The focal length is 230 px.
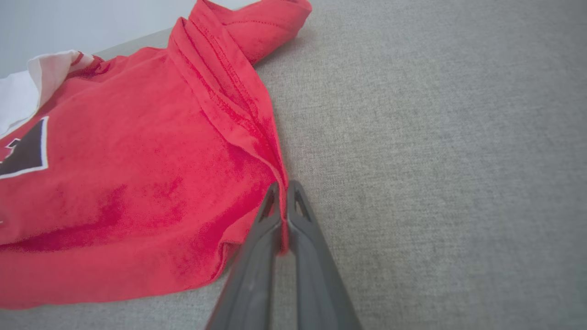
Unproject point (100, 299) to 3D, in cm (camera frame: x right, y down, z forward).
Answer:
(-10.8, 6.5, 11.9)

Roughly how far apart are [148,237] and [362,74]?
6.67 inches

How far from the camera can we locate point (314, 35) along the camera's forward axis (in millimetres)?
196

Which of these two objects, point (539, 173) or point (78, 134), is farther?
point (78, 134)

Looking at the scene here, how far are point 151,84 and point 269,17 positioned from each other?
10.6 centimetres

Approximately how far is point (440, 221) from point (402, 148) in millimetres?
42

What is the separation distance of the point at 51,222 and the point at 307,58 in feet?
0.669

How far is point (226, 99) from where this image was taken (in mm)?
153

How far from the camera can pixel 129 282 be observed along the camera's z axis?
116 mm

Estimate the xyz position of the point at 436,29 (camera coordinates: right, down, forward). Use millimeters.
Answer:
(108, -116, 166)

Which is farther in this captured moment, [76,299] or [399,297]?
[76,299]

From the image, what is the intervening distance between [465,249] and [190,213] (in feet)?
0.448

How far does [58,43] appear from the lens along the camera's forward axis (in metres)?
0.496

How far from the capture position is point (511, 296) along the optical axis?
0.083m

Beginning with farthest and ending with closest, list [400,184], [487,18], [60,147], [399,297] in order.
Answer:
1. [487,18]
2. [60,147]
3. [400,184]
4. [399,297]

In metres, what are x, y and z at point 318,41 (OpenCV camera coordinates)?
(0.020, -0.120, 0.189)

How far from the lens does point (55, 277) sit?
12.1 cm

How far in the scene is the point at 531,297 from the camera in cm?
8.1

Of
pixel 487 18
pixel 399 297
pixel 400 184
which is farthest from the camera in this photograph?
pixel 487 18

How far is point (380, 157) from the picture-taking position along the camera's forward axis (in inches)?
4.74

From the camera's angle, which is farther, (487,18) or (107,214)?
(487,18)

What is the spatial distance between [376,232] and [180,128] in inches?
5.41

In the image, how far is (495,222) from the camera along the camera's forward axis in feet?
0.313
